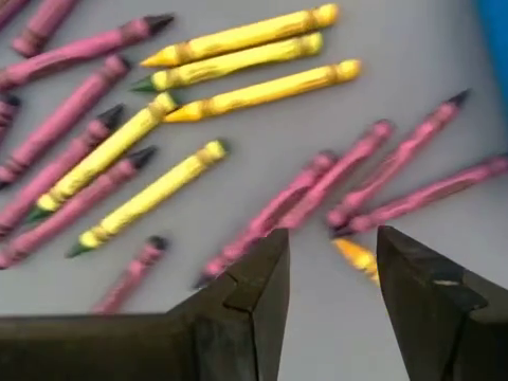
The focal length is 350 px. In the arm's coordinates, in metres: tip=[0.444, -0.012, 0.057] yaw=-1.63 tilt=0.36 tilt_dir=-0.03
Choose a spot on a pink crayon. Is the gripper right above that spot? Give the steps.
Pink crayon: pixel (2, 223)
Spot straight below the gripper: (321, 227)
Error right in the image ≈ -0.149 m
Error up in the image ≈ 0.002 m
Image right, in the arm's axes = (cos(yaw), sin(yaw)) = (cos(-1.63), sin(-1.63)) = (-0.059, -0.998)
Image up, in the arm's axes = (-sin(yaw), cos(yaw)) = (0.998, -0.059)
Move = error right × image right + error up × image up = -0.149 × (-0.059, -0.998) + 0.002 × (0.998, -0.059) = (0.011, 0.149) m
New position = tip + move = (0.444, -0.012) + (0.011, 0.149) = (0.455, 0.137) m
Length of the move = √(0.011² + 0.149²) = 0.149 m
Lined up (within 0.02 m)? 0.149 ≥ 0.02, so no
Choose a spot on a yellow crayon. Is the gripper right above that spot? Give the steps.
Yellow crayon: pixel (283, 88)
Spot straight below the gripper: (321, 227)
Error right in the image ≈ -0.019 m
Error up in the image ≈ 0.065 m
Image right, in the arm's axes = (cos(yaw), sin(yaw)) = (cos(-1.63), sin(-1.63)) = (-0.059, -0.998)
Image up, in the arm's axes = (-sin(yaw), cos(yaw)) = (0.998, -0.059)
Move = error right × image right + error up × image up = -0.019 × (-0.059, -0.998) + 0.065 × (0.998, -0.059) = (0.066, 0.015) m
New position = tip + move = (0.444, -0.012) + (0.066, 0.015) = (0.510, 0.003) m
Length of the move = √(0.066² + 0.015²) = 0.068 m
Lined up (within 0.02 m)? 0.068 ≥ 0.02, so no
